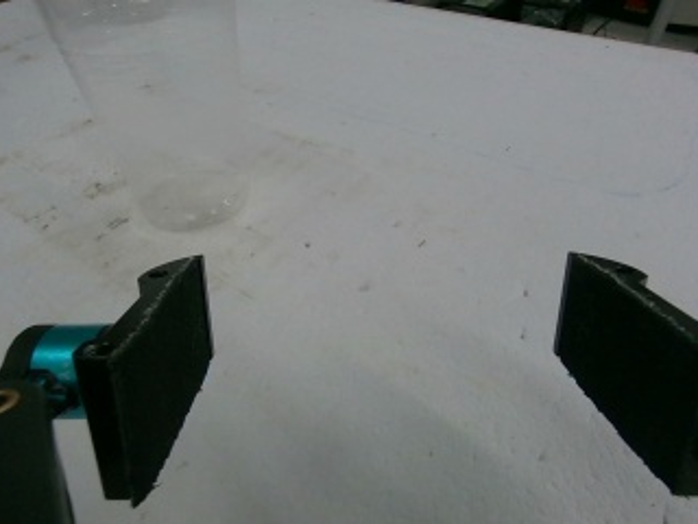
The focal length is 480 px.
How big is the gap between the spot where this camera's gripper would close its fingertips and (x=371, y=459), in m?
0.05

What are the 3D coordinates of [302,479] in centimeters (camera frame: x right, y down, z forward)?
(-1.2, 5.6, 12.1)

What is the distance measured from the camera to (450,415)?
0.439ft

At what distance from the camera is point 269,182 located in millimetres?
219

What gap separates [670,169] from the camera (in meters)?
0.22

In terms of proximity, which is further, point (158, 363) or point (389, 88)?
point (389, 88)

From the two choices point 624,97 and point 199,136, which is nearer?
point 199,136

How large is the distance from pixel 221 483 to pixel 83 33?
136 mm

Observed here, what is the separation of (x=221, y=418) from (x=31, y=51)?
366 millimetres

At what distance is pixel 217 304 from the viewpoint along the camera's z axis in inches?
6.44

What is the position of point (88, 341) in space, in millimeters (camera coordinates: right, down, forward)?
(-40, 12, 71)

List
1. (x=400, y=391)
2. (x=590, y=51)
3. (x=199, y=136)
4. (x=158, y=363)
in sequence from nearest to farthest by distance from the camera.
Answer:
(x=158, y=363) < (x=400, y=391) < (x=199, y=136) < (x=590, y=51)

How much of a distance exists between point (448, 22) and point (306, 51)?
0.416ft

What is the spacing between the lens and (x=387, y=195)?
21.1cm

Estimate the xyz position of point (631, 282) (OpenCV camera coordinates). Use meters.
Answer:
(0.049, 0.004, 0.083)

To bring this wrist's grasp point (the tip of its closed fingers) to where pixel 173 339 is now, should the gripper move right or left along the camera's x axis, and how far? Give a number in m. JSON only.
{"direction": "left", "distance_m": 0.036}

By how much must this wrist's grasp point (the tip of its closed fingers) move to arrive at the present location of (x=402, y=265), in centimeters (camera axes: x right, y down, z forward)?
(1.5, -0.5, 6.5)

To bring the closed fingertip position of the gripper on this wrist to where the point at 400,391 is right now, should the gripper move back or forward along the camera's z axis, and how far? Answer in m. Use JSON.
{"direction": "forward", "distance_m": 0.027}

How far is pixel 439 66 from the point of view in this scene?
318 millimetres

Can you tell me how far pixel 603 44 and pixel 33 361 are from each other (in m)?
0.40

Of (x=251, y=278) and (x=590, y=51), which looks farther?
(x=590, y=51)

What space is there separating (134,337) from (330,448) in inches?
2.94

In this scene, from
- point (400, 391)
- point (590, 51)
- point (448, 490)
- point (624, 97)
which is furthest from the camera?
point (590, 51)

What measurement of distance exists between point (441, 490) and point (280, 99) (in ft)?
0.77

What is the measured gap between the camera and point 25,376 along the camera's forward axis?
0.221ft

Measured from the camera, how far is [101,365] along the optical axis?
0.06 m

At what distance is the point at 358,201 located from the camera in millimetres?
207
